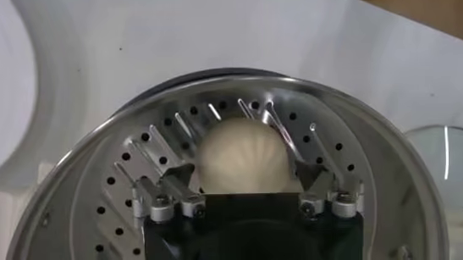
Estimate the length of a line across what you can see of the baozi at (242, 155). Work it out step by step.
Actual size ≈ 7.7 cm
Opposite edges: (198, 155), (287, 155)
Size in the image = 287 - 198 = 89 px
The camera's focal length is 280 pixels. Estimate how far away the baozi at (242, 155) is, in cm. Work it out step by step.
Distance = focal length · actual size / size in the image = 280 · 7.7 / 89 = 24.2 cm
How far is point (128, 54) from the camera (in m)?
0.36
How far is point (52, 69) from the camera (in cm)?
34.7
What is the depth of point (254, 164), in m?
0.23
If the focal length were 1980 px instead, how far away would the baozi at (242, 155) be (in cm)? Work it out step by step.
Distance = focal length · actual size / size in the image = 1980 · 7.7 / 89 = 171.3 cm
